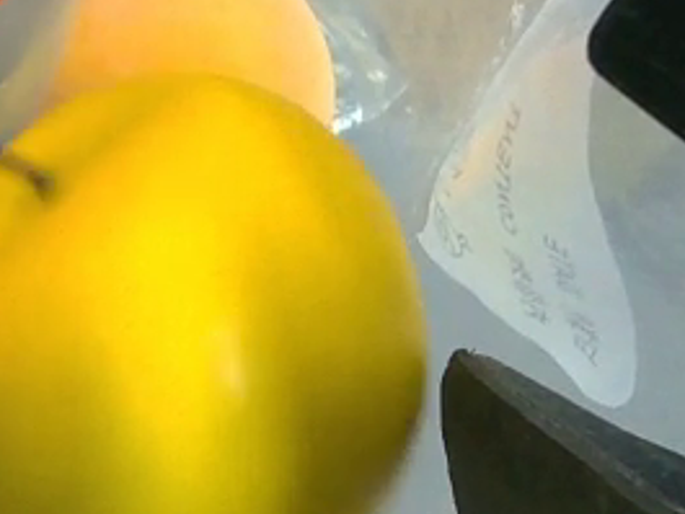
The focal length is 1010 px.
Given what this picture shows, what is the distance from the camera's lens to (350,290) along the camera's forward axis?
13.7 cm

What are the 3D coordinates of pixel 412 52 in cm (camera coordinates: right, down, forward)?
(2.3, -7.0, 35.8)

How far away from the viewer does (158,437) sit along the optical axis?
122 mm

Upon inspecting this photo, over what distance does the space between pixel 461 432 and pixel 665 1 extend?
3.10 inches

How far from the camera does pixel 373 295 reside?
140 millimetres

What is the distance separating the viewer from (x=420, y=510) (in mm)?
341

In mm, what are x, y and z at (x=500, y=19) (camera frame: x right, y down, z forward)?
(55, -86, 380)

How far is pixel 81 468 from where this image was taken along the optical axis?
0.122m

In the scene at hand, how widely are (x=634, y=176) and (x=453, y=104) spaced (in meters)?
0.091

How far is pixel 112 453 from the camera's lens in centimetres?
12.1

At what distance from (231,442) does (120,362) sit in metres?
0.017

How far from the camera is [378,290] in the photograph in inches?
5.58

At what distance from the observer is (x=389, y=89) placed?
13.84 inches

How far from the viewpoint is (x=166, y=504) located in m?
0.123

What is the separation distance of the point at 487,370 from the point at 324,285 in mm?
25

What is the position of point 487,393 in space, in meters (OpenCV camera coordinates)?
(0.018, 0.018, 0.135)
